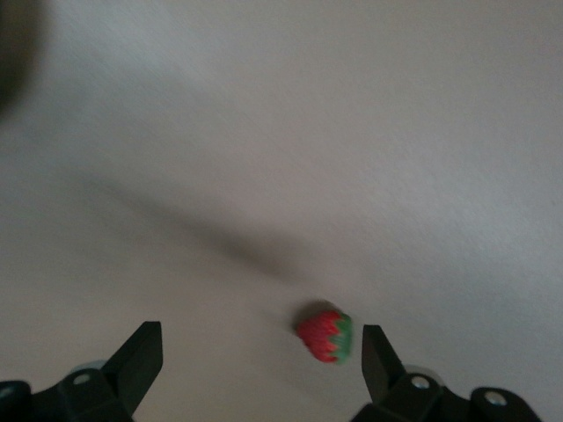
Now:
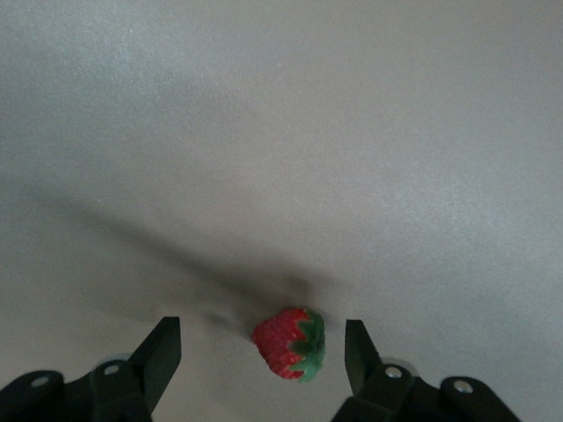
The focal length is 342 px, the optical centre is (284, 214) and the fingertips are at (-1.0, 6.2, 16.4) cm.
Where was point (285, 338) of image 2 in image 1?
[324, 333]
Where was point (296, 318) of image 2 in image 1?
[332, 318]
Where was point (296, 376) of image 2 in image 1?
[331, 360]
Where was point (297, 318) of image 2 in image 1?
[333, 318]
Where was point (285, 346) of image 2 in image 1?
[324, 339]
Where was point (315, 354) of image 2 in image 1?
[347, 346]
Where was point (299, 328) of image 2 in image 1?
[335, 326]
